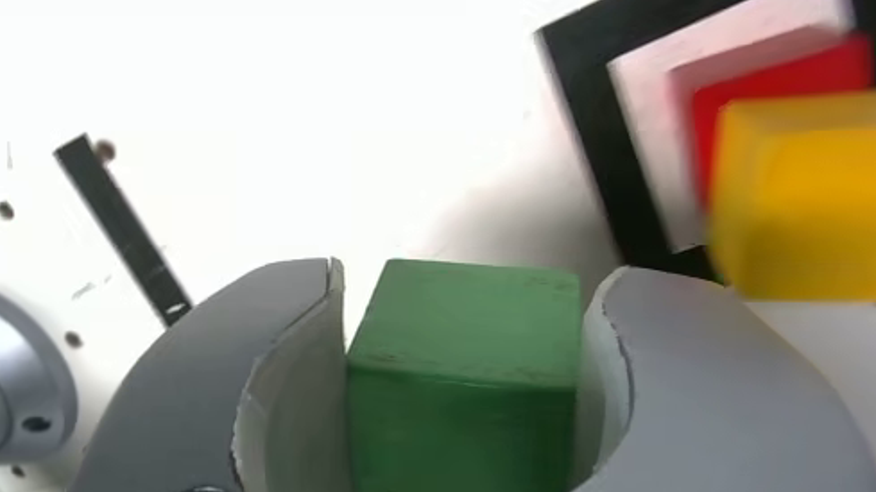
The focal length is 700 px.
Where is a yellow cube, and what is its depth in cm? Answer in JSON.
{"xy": [819, 178], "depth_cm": 14.6}
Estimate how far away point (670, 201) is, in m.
0.234
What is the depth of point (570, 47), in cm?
22.0
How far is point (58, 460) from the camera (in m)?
0.383
